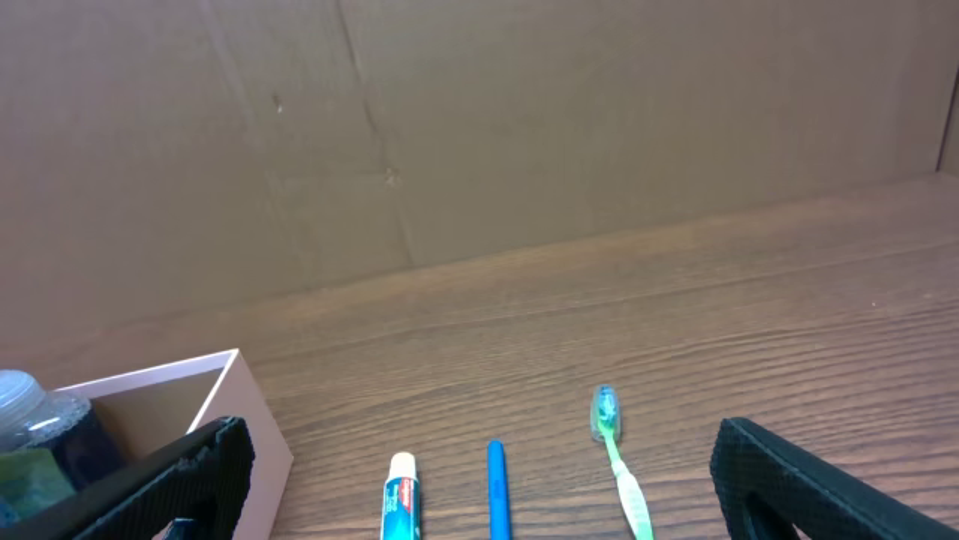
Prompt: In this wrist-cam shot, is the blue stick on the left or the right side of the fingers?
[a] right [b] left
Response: [a]

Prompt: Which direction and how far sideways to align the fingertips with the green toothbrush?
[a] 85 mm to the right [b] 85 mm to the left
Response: [a]

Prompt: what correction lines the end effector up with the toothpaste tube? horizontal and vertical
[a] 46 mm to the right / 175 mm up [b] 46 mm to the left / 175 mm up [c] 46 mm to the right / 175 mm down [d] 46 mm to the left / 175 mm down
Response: [d]

